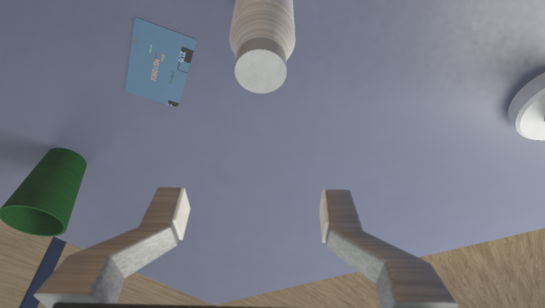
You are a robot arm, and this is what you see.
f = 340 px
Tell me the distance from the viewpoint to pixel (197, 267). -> Estimated at 0.671 m.
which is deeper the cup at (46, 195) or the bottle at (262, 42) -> the cup
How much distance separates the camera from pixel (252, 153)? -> Roughly 0.418 m.
